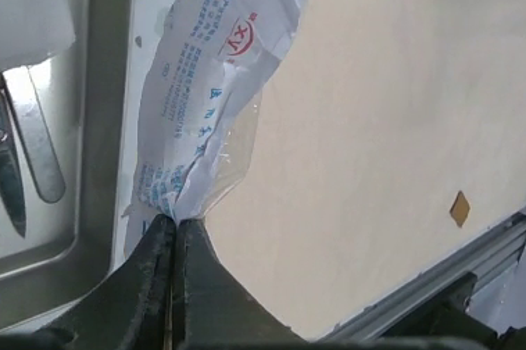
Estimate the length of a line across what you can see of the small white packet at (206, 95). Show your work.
Physical size ≈ 2.5 cm
Edges: (151, 67), (238, 112)
Apparent size = √((238 - 151)² + (112 - 67)²) = 98 px
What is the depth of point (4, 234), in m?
0.212
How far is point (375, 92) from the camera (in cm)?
35.8
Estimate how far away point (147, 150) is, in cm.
13.7
